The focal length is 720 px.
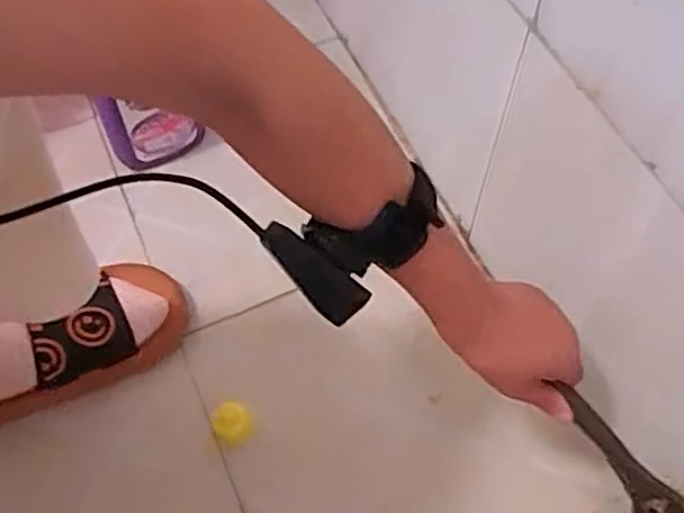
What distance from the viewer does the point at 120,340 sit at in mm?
645

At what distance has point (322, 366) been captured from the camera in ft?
2.07

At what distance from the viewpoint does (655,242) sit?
0.46 m

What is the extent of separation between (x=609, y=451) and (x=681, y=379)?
2.84 inches

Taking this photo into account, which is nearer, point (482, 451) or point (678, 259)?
point (678, 259)

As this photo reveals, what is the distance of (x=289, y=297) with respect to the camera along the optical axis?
0.67 metres

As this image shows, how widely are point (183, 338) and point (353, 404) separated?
0.536 ft

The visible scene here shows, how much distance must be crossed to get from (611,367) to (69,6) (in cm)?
44.1

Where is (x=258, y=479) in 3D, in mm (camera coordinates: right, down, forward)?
(-69, 184, 592)

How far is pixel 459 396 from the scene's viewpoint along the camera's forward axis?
0.61m

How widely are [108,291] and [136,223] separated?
9.8cm

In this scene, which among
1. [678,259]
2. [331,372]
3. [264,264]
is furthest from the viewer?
[264,264]

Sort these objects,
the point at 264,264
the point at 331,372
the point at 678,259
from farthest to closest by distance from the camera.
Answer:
the point at 264,264
the point at 331,372
the point at 678,259

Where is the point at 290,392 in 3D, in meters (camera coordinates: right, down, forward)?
(-0.044, 0.117, 0.622)

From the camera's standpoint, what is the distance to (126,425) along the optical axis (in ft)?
2.04

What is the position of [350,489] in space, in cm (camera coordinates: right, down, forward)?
(0.7, 19.2, 58.8)

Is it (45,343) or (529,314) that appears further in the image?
(45,343)

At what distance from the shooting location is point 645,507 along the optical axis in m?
0.49

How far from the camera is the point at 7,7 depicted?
0.27 meters

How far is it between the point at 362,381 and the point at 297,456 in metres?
0.08

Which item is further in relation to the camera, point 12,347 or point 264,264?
point 264,264

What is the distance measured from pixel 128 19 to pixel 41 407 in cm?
40.9

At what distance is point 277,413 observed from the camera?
2.019 feet
